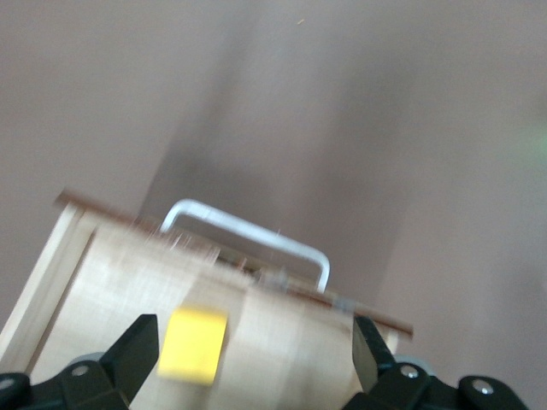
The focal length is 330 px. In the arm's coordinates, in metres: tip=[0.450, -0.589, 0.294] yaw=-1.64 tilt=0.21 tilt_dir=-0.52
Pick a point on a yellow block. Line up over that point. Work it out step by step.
Yellow block: pixel (194, 345)
Where the gripper would land: (251, 292)
Error right in the image ≈ -0.049 m
Error up in the image ≈ -0.042 m
Image right, in the arm's axes = (cos(yaw), sin(yaw)) = (cos(-1.64), sin(-1.64)) = (-0.069, -0.998)
Image up, in the arm's axes = (-sin(yaw), cos(yaw)) = (0.998, -0.069)
Move = error right * image right + error up * image up = -0.049 * (-0.069, -0.998) + (-0.042) * (0.998, -0.069) = (-0.039, 0.052) m
Goal = tip + move = (0.450, -0.589) + (-0.039, 0.052) = (0.411, -0.537) m
Length of the move = sqrt((-0.039)^2 + 0.052^2) = 0.065 m
Lined up before moving (within 0.02 m)? 0.065 >= 0.02, so no
